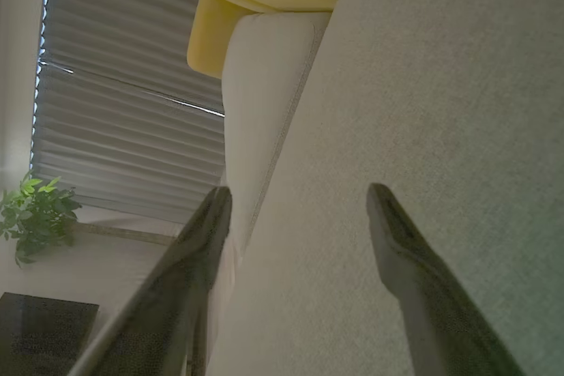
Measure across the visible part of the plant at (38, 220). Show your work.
Physical size ≈ 68.5 cm
Endpoints: (21, 181), (50, 246)
Apparent size = √((50 − 21)² + (246 − 181)²) = 71 px
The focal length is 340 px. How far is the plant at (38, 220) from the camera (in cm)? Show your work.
Distance = focal length × physical size / apparent size = 340 × 68.5 / 71 = 328.0 cm
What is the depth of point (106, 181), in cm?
395.2
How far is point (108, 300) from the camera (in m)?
2.934
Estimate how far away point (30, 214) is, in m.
2.984
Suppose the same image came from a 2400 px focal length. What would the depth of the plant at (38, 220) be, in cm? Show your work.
Distance = focal length × physical size / apparent size = 2400 × 68.5 / 71 = 2315.5 cm
